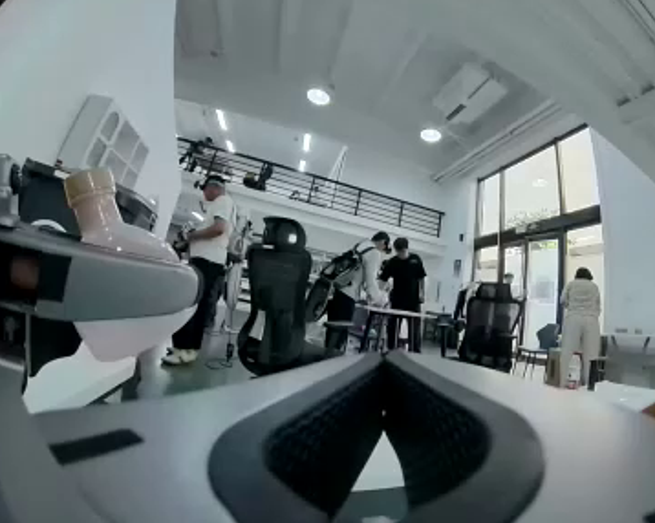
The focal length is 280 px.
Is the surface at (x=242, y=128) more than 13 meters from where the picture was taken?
No
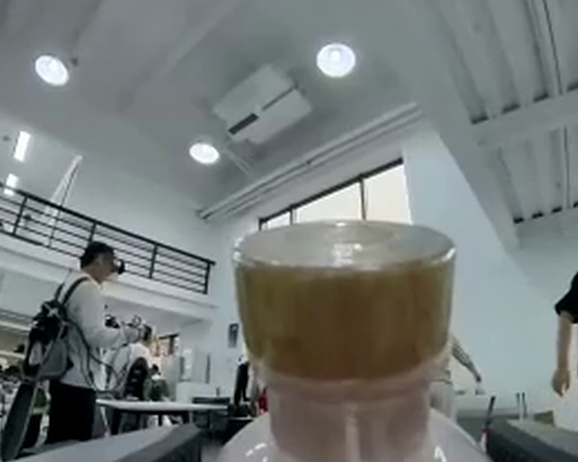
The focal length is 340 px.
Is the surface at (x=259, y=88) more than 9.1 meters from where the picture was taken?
No
